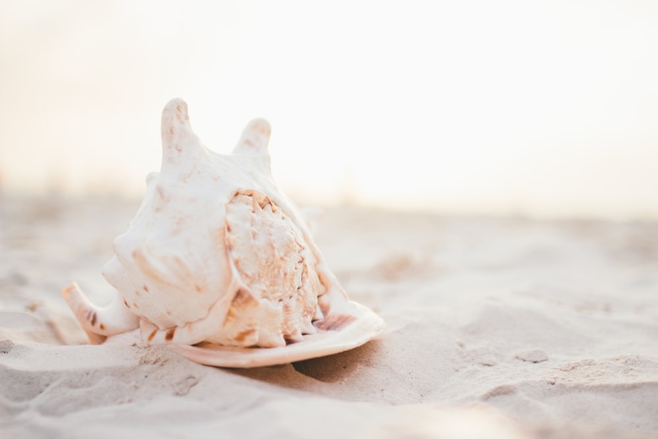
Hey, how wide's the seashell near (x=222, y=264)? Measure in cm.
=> Roughly 11.7 cm
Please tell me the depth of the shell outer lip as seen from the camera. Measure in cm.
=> Roughly 23.9 cm
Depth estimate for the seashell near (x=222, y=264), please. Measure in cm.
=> Roughly 23.9 cm
